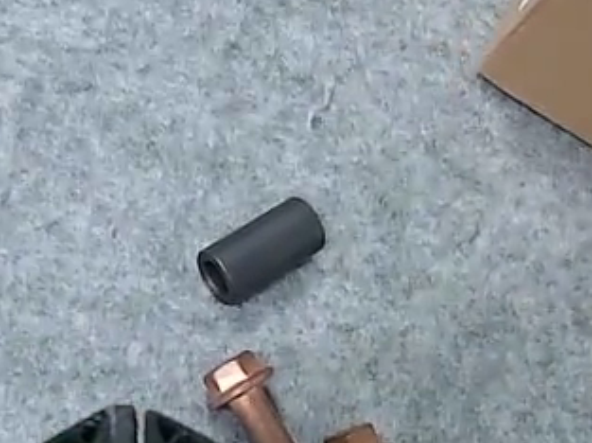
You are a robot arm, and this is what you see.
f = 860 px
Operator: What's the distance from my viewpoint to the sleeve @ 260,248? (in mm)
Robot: 233 millimetres
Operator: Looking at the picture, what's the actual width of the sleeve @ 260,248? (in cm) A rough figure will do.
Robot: 2 centimetres
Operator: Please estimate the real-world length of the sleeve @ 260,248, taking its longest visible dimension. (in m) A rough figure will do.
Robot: 0.04 metres
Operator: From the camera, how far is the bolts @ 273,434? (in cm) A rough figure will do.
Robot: 22 centimetres
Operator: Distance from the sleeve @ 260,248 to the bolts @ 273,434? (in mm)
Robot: 51 millimetres
